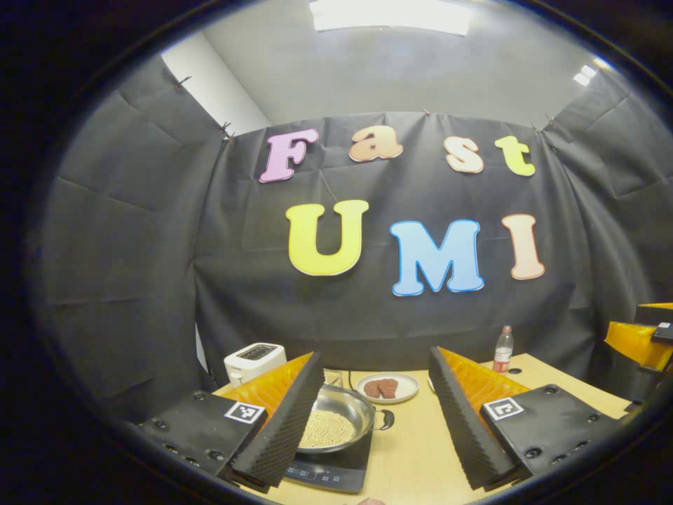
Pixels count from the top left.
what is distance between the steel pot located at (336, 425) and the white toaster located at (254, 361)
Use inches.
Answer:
12.0
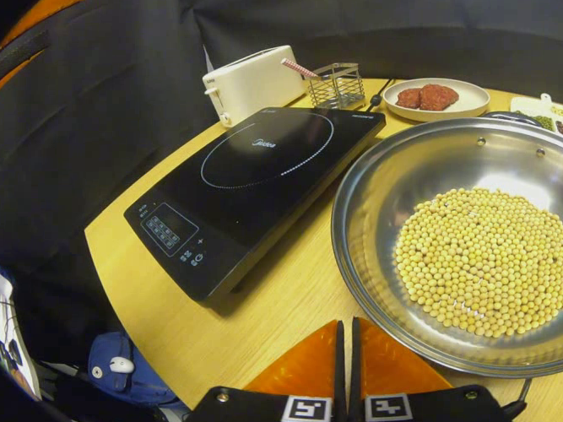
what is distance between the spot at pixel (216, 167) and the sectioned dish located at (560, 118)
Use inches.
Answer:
22.4
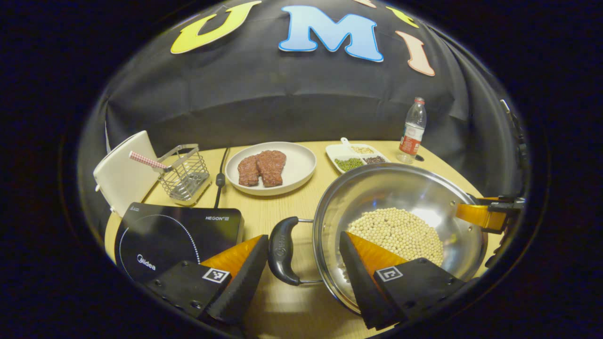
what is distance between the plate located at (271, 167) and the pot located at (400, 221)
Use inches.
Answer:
10.4
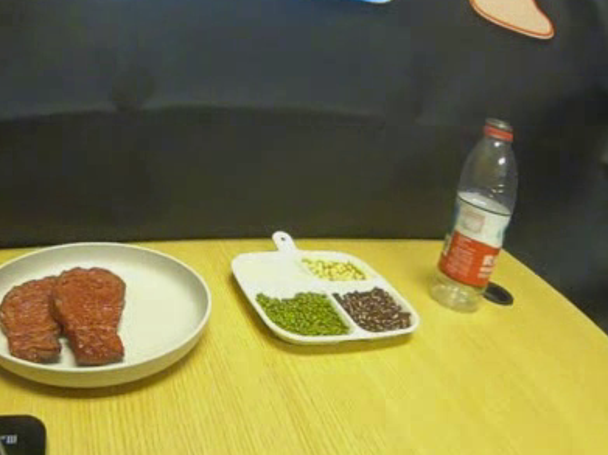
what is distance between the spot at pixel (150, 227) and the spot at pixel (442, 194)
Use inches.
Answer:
15.5
